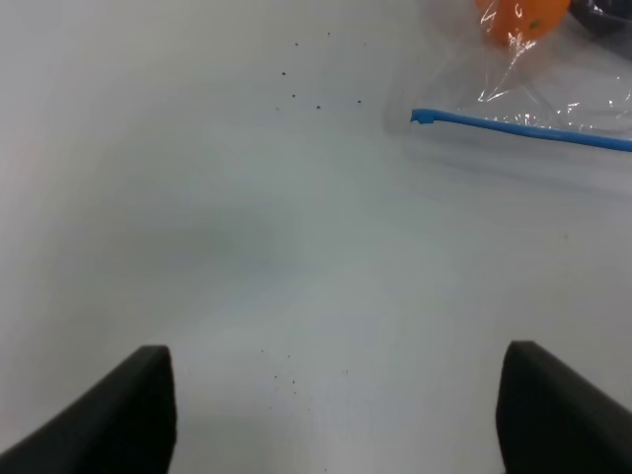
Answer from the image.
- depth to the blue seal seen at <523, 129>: 47.3 cm.
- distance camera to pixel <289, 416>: 35.7 cm.
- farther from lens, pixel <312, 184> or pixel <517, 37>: Pixel <517, 37>.
